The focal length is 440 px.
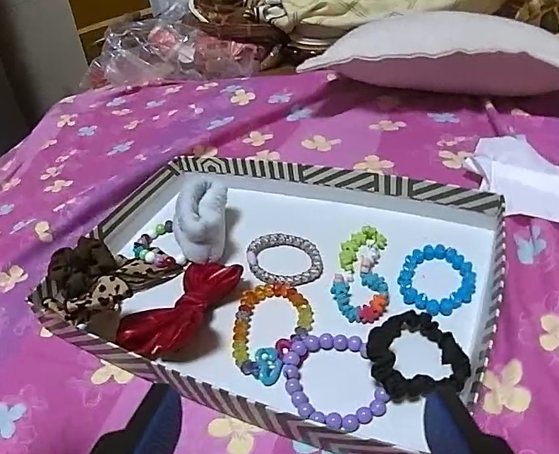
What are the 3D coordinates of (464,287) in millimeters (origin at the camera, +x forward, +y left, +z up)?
(281, -129, -40)

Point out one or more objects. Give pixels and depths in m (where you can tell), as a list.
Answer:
- purple bead bracelet (337, 383)
- blue bead bracelet (435, 280)
- striped tray (319, 175): 0.389 m
- black scrunchie (418, 358): 0.249 m
- white pillow (460, 55): 0.464 m
- red bow (181, 309): 0.290 m

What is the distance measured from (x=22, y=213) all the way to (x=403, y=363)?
518mm

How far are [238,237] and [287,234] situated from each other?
0.05 metres

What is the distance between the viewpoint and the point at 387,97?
592 millimetres

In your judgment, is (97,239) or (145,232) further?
(145,232)

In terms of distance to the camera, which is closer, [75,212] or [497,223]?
[497,223]

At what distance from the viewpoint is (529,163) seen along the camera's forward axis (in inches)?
15.06

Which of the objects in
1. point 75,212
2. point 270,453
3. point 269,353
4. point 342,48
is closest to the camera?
point 270,453

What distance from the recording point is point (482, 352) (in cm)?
21.7

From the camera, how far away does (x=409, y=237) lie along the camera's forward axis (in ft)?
1.12

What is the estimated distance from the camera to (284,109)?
0.58 meters

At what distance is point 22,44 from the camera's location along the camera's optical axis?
4.694 ft

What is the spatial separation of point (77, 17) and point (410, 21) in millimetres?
1264

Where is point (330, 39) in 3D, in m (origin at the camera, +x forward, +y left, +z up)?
(0.861, -0.104, 0.404)

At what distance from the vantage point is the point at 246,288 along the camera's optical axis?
324 mm

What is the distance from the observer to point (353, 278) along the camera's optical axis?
12.40 inches

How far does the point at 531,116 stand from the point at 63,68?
161.8 cm
